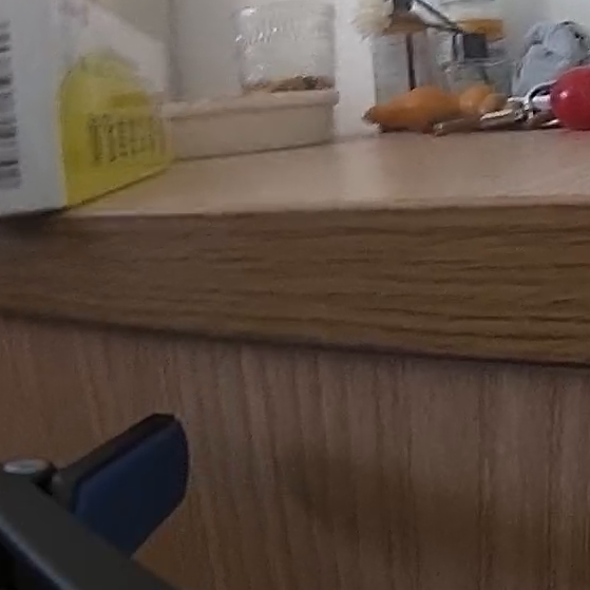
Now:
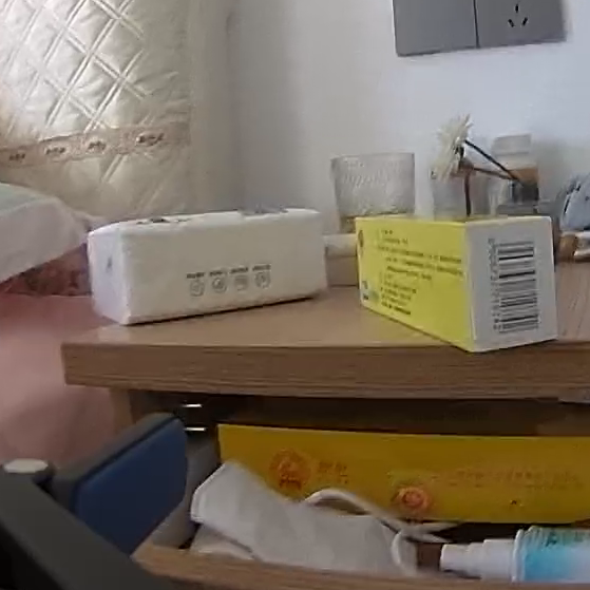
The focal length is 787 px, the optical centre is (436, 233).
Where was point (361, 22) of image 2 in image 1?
out of view
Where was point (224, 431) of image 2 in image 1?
out of view
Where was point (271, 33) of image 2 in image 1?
out of view
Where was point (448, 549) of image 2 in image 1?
hidden
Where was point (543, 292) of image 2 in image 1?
[36, 115]
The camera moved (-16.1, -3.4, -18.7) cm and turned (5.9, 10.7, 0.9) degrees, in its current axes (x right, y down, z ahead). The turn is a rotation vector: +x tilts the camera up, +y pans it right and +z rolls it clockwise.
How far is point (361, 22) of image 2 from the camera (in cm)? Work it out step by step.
Same point in image 1: out of view, so can't triangulate
Estimated depth ≈ 82.1 cm
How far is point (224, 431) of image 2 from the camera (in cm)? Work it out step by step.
Same point in image 1: out of view, so can't triangulate
Estimated depth ≈ 41.9 cm
